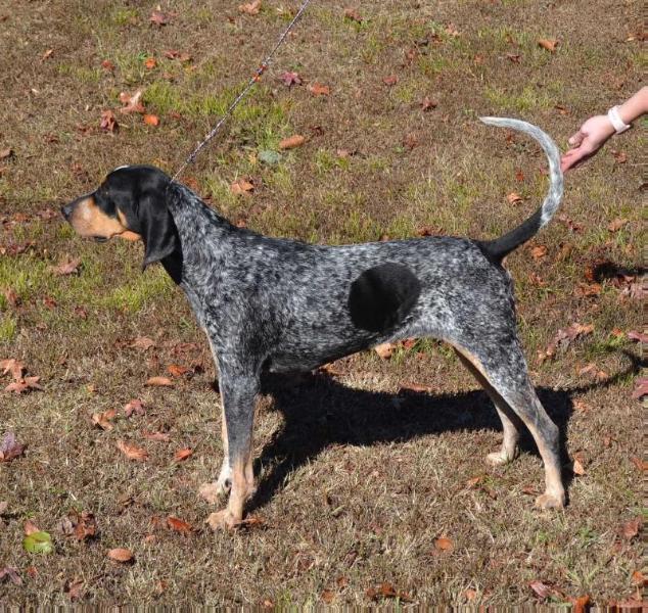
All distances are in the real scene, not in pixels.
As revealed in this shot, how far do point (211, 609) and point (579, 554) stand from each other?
2.25 m

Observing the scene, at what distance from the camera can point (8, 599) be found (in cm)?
479

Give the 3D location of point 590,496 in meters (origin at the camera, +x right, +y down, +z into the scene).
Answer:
(1.79, 1.27, 5.74)

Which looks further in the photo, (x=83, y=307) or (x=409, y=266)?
(x=83, y=307)

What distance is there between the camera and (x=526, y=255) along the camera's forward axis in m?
8.49

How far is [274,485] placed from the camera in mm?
5855

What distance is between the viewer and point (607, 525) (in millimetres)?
5473

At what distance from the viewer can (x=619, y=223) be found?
9070 millimetres

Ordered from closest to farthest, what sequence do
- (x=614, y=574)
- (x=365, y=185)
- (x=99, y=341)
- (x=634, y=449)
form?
(x=614, y=574)
(x=634, y=449)
(x=99, y=341)
(x=365, y=185)

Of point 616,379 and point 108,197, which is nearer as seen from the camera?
point 108,197

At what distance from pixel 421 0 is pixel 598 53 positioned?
3029mm

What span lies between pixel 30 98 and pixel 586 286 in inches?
300

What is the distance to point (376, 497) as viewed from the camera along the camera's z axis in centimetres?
577

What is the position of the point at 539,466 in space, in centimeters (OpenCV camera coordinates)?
(151, 112, 601)

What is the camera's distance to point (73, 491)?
5703 millimetres

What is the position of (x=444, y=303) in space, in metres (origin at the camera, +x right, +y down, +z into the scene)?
(0.75, -0.02, 5.32)

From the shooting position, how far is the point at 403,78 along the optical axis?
472 inches

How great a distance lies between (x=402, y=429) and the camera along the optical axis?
652 centimetres

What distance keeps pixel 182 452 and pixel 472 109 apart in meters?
7.00

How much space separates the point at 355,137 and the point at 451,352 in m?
4.39

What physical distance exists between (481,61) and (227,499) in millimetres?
8714

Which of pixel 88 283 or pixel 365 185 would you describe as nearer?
pixel 88 283

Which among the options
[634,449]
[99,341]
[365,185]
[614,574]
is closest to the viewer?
[614,574]
